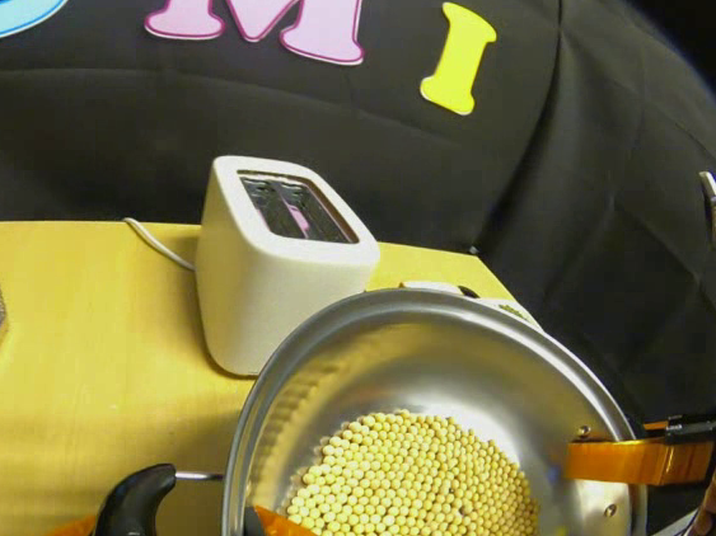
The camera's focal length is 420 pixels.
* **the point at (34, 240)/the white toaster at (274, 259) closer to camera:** The white toaster at (274, 259).
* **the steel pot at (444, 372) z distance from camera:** 26.4cm.
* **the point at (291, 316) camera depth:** 35.1cm.
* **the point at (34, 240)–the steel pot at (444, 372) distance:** 54.9cm.
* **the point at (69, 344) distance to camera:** 33.1cm.
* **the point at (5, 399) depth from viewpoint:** 24.5cm.
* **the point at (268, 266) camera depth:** 31.0cm.
